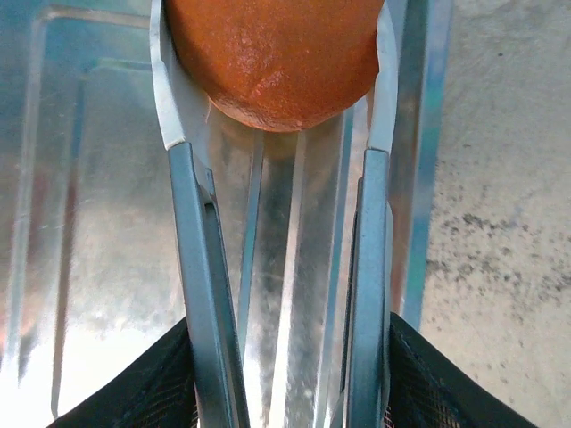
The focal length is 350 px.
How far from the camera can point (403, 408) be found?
0.260 ft

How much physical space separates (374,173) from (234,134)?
95 millimetres

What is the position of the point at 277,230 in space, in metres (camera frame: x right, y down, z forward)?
(-0.004, 0.009, 0.174)

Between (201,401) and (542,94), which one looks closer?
(201,401)

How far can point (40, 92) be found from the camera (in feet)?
0.534

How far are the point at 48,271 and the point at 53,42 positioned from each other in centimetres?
10.8

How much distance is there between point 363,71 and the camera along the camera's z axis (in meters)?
0.112

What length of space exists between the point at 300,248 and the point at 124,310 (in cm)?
9.1

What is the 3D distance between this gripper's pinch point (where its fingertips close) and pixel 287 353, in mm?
89

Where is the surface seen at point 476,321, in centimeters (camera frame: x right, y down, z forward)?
(10.2, 5.8, 18.5)

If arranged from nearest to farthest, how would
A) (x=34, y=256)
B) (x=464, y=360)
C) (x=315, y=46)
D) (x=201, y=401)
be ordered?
(x=201, y=401), (x=315, y=46), (x=34, y=256), (x=464, y=360)

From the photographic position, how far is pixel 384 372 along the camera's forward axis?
8.1 centimetres

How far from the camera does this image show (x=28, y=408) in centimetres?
16.5

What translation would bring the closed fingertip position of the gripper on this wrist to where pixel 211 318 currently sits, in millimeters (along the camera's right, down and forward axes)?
(-18, -8, -16)

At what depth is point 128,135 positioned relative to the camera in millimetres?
167

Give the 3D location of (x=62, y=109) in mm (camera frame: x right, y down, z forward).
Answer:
(-106, -49, 164)

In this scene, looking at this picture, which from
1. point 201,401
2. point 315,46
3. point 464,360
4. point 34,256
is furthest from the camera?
point 464,360

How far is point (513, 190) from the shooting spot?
185 mm

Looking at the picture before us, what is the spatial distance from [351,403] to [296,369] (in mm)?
107

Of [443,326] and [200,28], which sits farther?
[443,326]

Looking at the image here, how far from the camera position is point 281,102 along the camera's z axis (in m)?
0.114

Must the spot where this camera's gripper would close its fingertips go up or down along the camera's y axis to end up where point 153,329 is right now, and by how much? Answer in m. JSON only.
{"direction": "down", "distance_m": 0.025}

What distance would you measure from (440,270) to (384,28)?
0.412 ft

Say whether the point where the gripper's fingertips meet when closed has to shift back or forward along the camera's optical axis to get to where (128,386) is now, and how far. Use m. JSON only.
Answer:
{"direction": "back", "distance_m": 0.036}

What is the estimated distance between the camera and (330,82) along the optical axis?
111 mm

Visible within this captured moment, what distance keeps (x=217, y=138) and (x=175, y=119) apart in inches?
2.98

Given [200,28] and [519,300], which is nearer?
[200,28]
